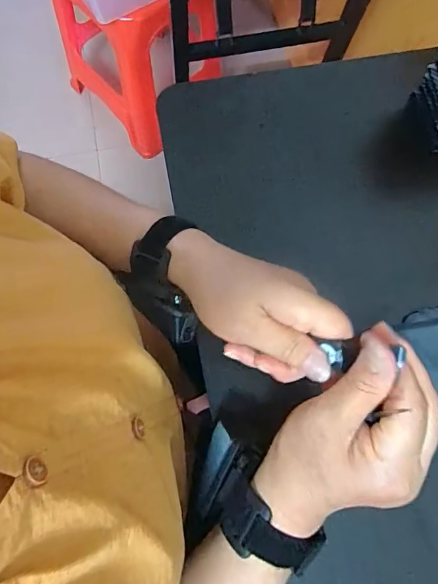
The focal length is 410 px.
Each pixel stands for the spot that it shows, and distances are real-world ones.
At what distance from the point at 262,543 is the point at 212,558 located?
3.7cm

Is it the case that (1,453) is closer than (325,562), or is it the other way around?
(1,453)

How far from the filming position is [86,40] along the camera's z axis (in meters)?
1.043

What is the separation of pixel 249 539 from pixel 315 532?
4.7 cm

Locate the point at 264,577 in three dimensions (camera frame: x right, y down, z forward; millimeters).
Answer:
(28, 172, 299)

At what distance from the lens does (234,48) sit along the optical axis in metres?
0.714

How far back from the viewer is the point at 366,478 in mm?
254

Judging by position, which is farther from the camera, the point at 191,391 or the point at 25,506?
the point at 191,391

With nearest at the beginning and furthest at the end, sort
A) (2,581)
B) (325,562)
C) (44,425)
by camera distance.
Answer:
(2,581), (44,425), (325,562)

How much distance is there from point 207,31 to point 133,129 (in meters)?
0.346

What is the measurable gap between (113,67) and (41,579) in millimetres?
1270

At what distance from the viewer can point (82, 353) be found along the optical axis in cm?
24.5

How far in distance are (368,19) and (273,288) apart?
699 millimetres

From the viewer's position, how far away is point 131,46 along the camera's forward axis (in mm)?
867

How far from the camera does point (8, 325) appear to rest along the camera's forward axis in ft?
0.678

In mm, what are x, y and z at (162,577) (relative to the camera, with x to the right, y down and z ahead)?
(-32, 152, 262)

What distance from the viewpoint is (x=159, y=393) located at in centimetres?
31.6

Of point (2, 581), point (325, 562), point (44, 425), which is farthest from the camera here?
point (325, 562)

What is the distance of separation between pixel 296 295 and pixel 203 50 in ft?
2.096

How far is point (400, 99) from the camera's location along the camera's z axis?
0.455 meters

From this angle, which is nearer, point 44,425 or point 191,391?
point 44,425

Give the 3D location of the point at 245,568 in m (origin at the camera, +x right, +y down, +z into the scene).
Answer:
(0.016, 0.167, 0.299)

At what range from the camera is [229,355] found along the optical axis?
32.1 centimetres
